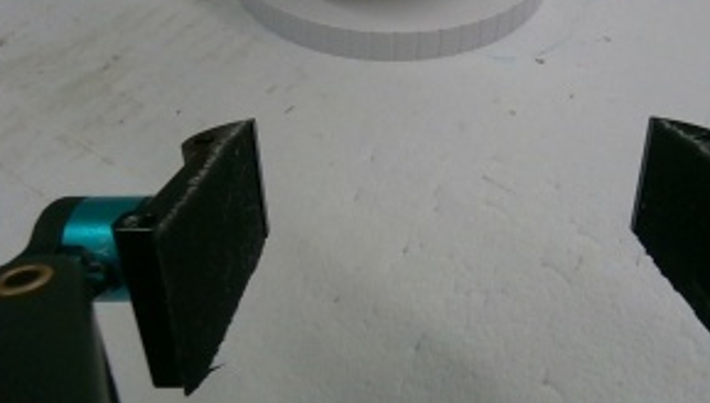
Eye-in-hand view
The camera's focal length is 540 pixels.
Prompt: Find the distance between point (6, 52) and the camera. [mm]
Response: Point (6, 52) sits about 249 millimetres away.

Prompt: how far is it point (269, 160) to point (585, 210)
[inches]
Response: My estimate is 4.6 inches.

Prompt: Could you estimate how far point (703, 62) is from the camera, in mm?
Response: That's 228 millimetres.

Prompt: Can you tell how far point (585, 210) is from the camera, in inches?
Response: It's 7.2 inches away.

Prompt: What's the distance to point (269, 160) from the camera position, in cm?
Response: Somewhere near 20.3 centimetres.

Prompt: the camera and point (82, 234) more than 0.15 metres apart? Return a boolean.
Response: False

